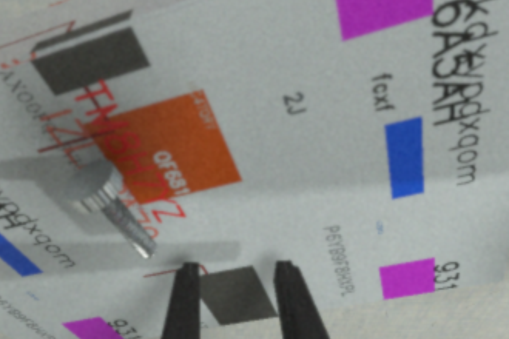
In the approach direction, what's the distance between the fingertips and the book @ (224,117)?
0.5 centimetres
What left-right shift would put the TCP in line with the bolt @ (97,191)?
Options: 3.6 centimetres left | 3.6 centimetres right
3.6 centimetres left
